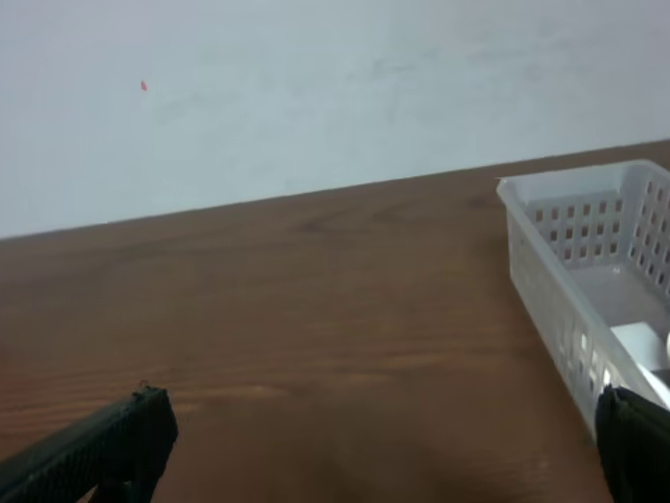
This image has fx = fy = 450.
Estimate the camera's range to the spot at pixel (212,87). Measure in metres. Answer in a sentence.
From where the picture was taken, the spot at pixel (212,87) is about 0.545 metres away.
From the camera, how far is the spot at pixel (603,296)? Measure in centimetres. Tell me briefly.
The depth of the spot at pixel (603,296) is 34.6 centimetres.
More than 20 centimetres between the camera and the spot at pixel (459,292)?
Yep
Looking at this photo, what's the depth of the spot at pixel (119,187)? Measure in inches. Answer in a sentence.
The range from the camera to the spot at pixel (119,187) is 24.2 inches.
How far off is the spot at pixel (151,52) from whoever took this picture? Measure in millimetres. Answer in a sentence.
Measured from the camera, the spot at pixel (151,52) is 527 millimetres away.
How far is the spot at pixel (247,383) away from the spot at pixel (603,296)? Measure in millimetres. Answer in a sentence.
The spot at pixel (247,383) and the spot at pixel (603,296) sit about 286 millimetres from each other.
